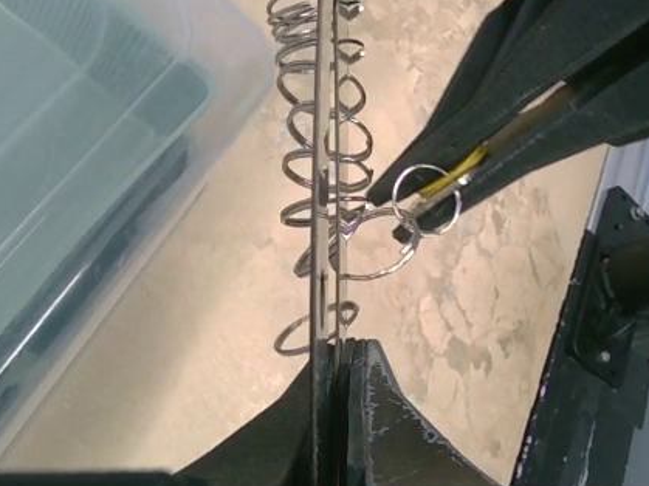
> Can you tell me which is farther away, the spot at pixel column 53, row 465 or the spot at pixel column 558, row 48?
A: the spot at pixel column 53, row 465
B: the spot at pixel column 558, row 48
A
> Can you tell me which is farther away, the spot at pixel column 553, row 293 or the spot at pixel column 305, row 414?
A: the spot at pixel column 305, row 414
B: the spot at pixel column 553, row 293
B
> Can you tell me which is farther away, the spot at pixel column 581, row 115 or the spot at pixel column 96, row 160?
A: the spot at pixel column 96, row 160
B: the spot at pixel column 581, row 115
A
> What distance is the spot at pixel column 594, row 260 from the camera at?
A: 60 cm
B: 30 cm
A
